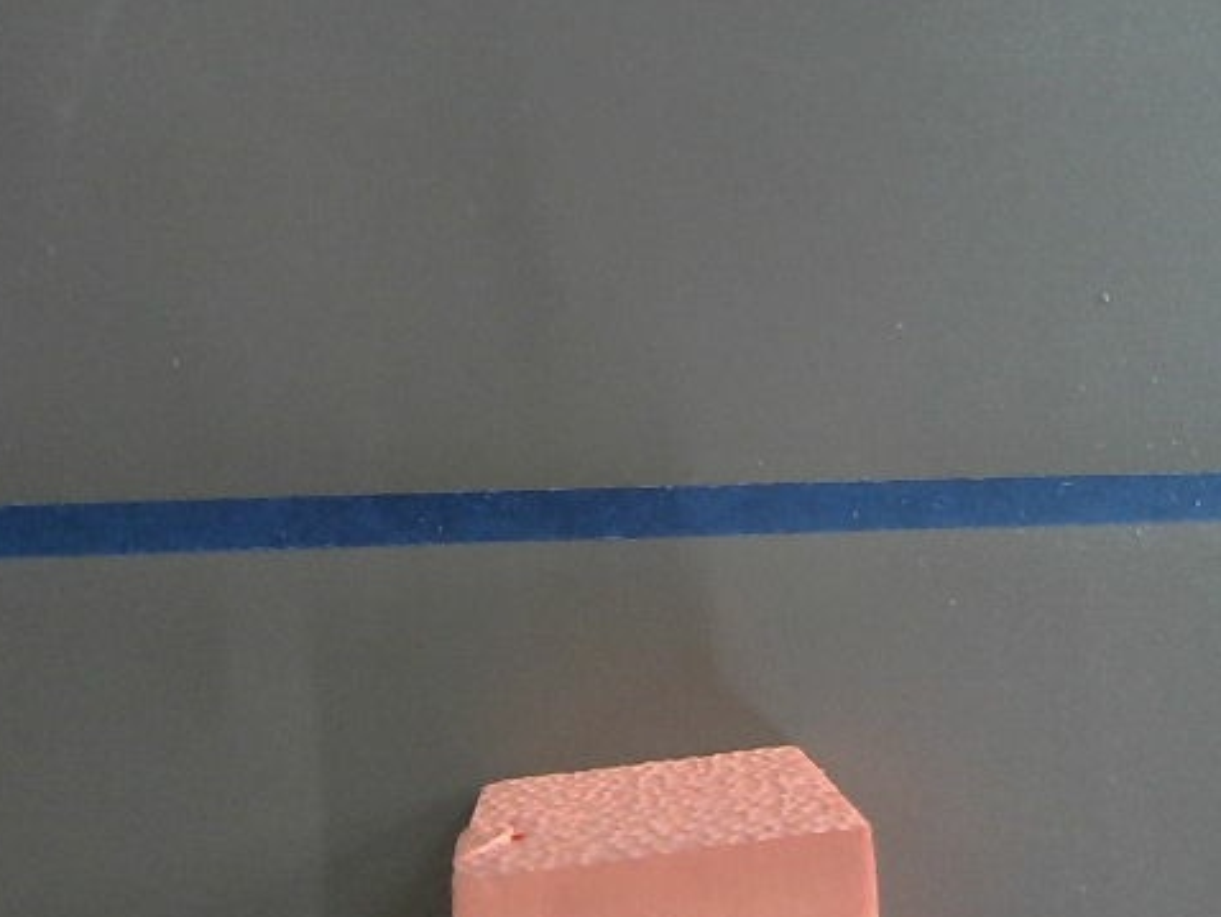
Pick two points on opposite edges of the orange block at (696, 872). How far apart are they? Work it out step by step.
True size ≈ 5.9 cm
Opposite edges: (455, 872), (874, 872)
Size in the image = 874 - 455 = 419 px
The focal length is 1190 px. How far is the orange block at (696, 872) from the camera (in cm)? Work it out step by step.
Depth = focal length × true size / size in the image = 1190 × 5.9 / 419 = 16.8 cm
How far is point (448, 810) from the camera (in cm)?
22.1
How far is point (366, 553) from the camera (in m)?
0.224
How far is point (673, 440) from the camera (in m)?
0.232
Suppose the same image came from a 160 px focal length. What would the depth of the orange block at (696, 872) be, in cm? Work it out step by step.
Depth = focal length × true size / size in the image = 160 × 5.9 / 419 = 2.3 cm
